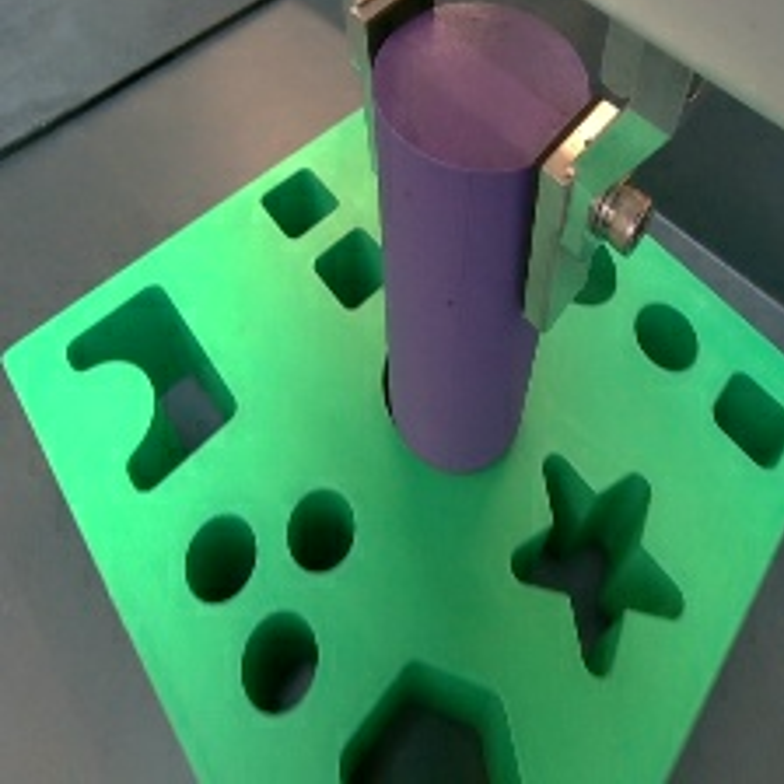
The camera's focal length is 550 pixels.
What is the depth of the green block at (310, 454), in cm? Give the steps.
Actual size ≈ 25.3 cm
Edges: (44, 328), (724, 650)
Size in the image = √((724 - 44)² + (650 - 328)²) = 752 px
Distance = focal length × actual size / size in the image = 550 × 25.3 / 752 = 18.5 cm
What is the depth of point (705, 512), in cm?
19.1
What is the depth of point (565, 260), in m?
0.123
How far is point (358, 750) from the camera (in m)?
0.168
